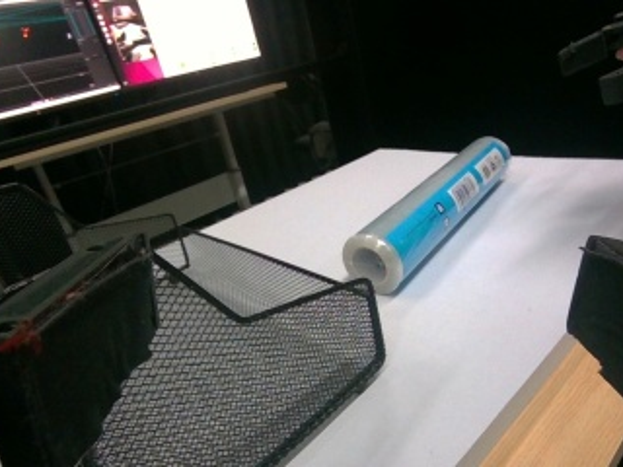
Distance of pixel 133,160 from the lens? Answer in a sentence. The z-distance from the camera to pixel 133,160 is 1.747 m.
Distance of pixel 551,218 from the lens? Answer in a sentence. The z-distance from the camera to pixel 551,218 is 0.410 m.
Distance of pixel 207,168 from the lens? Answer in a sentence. The z-distance from the camera to pixel 207,168 is 1.897 m.
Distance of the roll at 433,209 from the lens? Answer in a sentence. The z-distance from the camera to the roll at 433,209 is 0.381 m.
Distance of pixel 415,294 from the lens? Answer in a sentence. The z-distance from the camera to pixel 415,294 is 0.345 m.
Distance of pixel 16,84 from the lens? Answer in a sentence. The z-distance from the camera to pixel 16,84 is 1.170 m.
